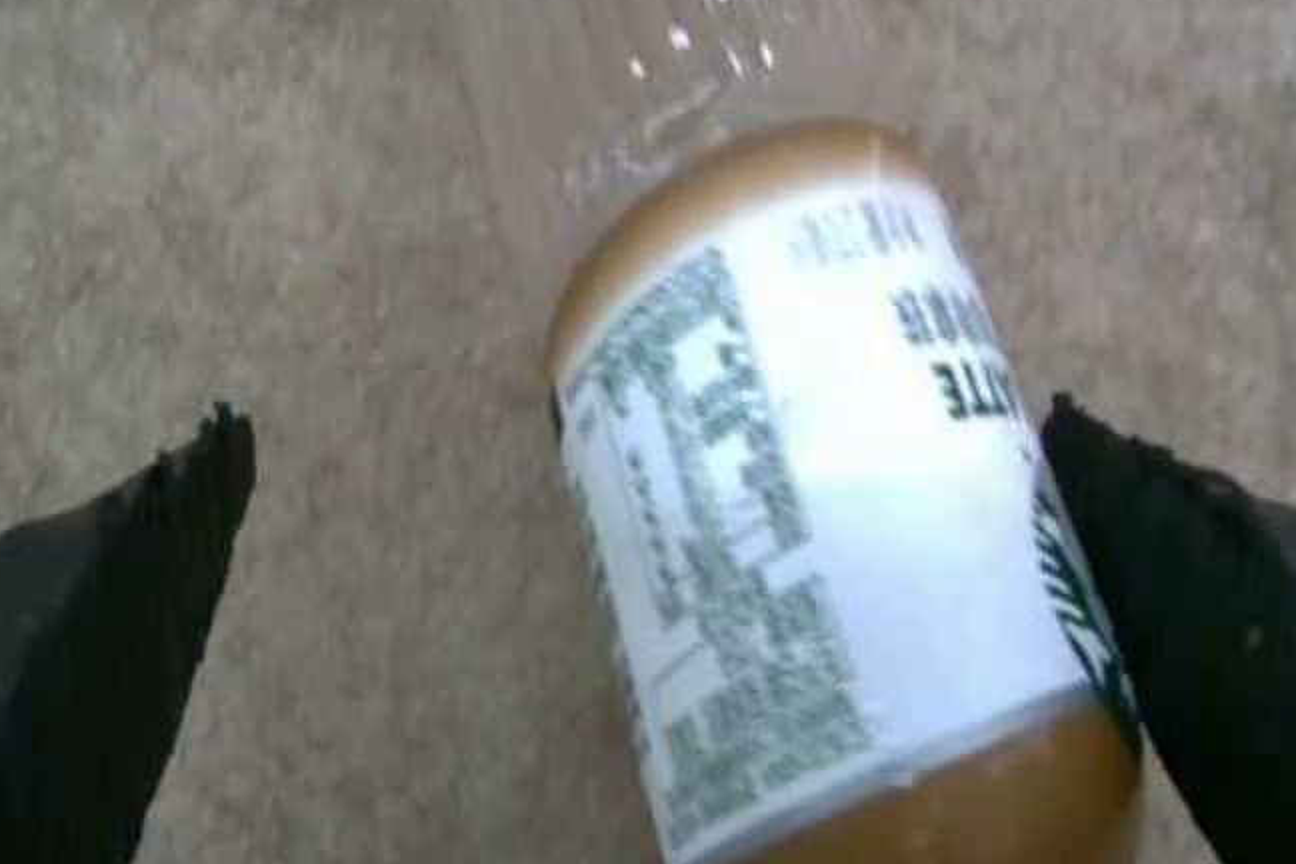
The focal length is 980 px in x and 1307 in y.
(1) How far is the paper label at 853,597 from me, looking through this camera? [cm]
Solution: 9.8 cm
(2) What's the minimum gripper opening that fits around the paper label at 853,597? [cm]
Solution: 4.9 cm
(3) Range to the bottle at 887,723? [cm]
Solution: 9.4 cm
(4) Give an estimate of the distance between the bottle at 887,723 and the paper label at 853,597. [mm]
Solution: 10 mm
